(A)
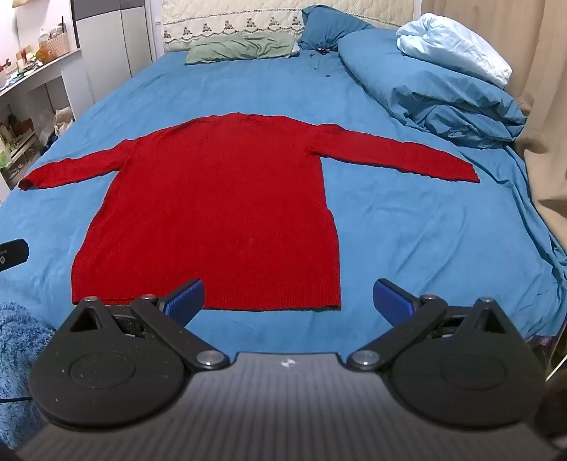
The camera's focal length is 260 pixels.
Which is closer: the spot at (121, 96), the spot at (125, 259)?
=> the spot at (125, 259)
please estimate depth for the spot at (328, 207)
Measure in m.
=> 0.434 m
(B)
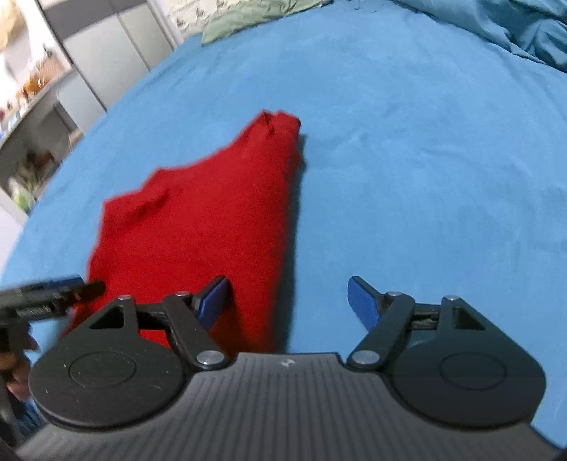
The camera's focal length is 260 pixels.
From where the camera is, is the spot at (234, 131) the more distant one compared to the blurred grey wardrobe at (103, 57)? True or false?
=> false
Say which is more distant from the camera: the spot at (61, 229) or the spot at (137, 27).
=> the spot at (137, 27)
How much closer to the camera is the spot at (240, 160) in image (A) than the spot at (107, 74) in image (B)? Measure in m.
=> 0.492 m
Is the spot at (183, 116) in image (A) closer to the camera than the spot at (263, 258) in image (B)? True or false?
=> false
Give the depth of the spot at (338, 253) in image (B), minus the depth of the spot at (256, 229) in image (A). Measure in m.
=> -0.174 m
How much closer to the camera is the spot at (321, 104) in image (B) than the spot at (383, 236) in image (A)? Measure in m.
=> 0.070 m
